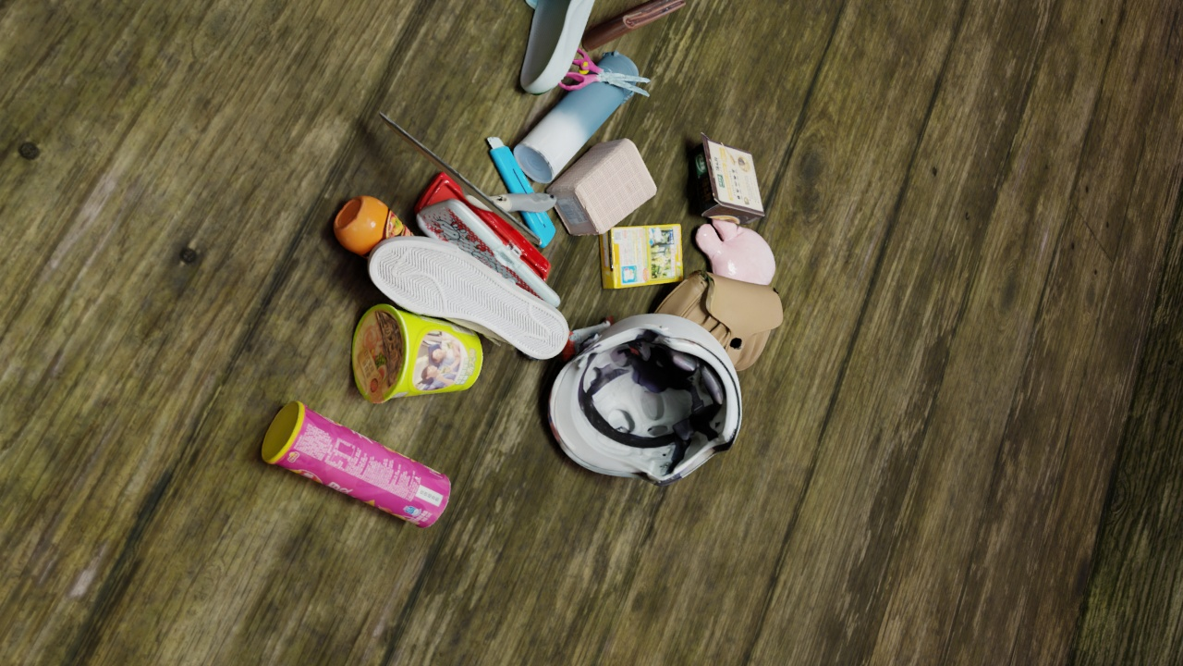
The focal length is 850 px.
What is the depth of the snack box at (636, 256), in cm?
124.1
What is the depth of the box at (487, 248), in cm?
104.4
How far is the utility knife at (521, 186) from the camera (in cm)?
111.2
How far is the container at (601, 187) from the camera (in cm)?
115.0
